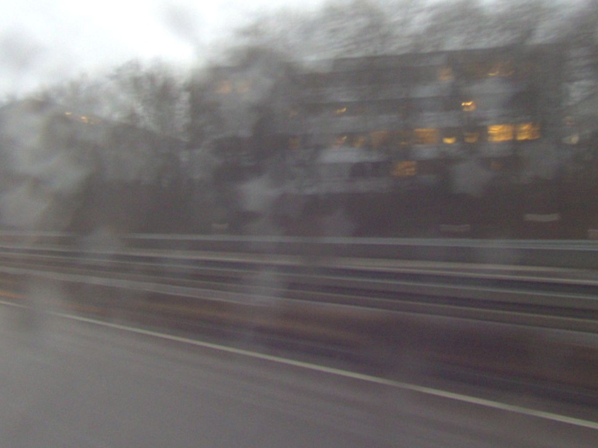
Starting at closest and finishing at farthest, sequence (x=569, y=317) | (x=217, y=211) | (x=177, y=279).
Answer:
(x=569, y=317), (x=177, y=279), (x=217, y=211)

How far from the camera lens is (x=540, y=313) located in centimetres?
549

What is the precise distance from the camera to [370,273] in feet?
24.7

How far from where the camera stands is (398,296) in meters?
6.52

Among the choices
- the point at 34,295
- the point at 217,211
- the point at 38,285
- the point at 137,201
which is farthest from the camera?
the point at 217,211

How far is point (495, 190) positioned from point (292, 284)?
2378 cm

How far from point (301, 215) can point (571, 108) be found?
56.7 ft

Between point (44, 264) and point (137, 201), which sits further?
point (137, 201)

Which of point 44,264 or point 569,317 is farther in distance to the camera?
point 44,264

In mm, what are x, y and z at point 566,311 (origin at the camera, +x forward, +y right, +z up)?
(5346, 2443, -769)

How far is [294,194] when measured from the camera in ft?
122

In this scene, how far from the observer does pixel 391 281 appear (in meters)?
7.15

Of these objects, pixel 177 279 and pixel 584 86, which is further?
pixel 584 86

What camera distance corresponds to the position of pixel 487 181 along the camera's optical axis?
29.0m

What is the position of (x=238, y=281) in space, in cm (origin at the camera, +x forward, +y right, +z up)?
(807, -83, -78)

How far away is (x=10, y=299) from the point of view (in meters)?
11.8

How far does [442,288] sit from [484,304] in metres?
0.47

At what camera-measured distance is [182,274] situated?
8930 mm

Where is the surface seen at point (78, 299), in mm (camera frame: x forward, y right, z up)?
(10759, -4070, -1345)

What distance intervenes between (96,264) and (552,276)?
7.80 meters

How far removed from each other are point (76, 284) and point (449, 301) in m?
8.45

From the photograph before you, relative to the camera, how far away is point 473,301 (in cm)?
592

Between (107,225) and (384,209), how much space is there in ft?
68.8
